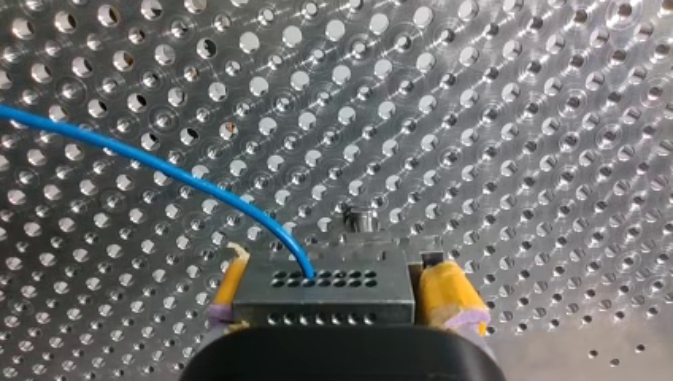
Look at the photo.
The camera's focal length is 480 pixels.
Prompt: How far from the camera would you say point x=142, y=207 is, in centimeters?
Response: Point x=142, y=207 sits about 26.0 centimeters away.

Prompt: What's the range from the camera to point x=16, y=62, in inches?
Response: It's roughly 8.9 inches from the lens.

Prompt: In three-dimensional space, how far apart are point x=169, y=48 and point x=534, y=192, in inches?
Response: 7.9 inches

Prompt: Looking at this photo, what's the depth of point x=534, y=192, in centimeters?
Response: Its depth is about 25.9 centimeters.

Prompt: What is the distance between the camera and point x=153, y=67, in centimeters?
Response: I'd estimate 22.7 centimeters.

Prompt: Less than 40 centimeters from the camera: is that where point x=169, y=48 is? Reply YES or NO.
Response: YES

